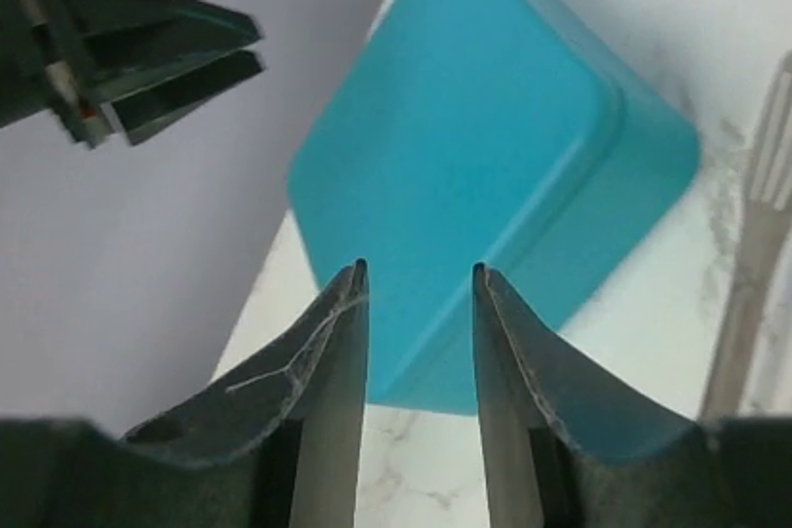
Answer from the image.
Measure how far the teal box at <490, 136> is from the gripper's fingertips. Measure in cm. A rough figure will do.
17 cm
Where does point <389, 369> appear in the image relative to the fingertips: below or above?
below
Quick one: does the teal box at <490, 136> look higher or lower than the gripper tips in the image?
higher
